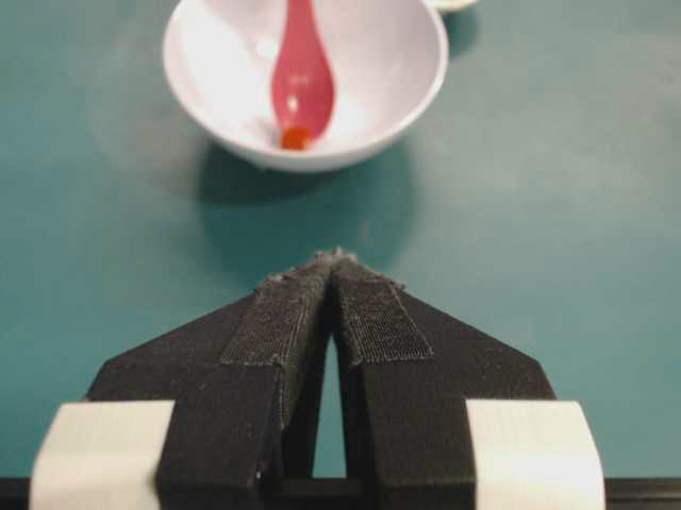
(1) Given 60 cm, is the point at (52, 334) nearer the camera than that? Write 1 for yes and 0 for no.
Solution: 1
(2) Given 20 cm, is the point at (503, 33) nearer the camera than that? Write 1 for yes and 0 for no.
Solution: 0
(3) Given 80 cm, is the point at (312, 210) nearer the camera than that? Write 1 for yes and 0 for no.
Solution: 1
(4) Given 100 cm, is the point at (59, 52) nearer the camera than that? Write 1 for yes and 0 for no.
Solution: 1
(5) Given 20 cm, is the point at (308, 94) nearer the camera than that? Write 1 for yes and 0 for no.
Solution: 0
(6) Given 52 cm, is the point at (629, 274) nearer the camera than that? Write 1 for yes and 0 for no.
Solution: 1
